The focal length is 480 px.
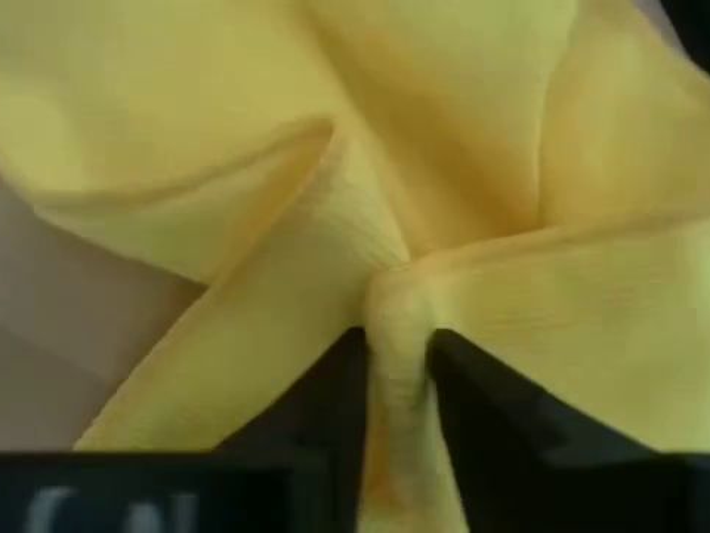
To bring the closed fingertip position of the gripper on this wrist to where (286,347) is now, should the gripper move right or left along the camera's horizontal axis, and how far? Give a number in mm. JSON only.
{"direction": "left", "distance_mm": 28}

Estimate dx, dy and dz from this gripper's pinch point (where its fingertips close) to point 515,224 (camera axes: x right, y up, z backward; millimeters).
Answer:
(33, 31, -27)

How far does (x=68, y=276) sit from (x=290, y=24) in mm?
82

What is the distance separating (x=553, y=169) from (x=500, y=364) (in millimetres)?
70

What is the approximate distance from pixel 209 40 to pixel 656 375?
13.0 centimetres

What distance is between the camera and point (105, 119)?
99 millimetres

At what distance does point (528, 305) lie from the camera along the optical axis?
103 millimetres

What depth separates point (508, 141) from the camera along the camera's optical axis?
0.412 feet

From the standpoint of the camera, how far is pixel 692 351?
11.1 cm

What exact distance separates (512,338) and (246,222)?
0.063 m

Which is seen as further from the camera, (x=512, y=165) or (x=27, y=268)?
(x=512, y=165)

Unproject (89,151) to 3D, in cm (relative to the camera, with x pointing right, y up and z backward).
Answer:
(-5.4, 2.3, -9.8)

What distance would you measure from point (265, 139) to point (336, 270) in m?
0.037

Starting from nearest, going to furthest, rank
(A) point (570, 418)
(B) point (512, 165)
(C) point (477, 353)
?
(A) point (570, 418) < (C) point (477, 353) < (B) point (512, 165)

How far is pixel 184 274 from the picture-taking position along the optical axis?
10.9 cm

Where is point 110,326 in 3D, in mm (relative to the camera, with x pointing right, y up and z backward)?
(-57, -14, -113)

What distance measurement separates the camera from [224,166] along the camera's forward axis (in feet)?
0.319

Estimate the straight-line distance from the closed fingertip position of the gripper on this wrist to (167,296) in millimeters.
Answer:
61

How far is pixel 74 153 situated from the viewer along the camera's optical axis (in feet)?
0.317

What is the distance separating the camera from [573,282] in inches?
4.07

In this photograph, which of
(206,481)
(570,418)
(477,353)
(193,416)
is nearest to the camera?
(206,481)

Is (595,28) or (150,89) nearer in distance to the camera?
(150,89)

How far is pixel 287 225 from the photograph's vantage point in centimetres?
9.4

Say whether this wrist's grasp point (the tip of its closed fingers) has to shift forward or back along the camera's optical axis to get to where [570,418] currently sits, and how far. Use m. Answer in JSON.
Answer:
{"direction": "back", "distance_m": 0.046}

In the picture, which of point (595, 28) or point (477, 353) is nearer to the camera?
point (477, 353)

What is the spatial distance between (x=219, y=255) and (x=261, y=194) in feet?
0.054

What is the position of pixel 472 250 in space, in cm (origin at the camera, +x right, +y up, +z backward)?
(2.5, 0.3, -10.3)
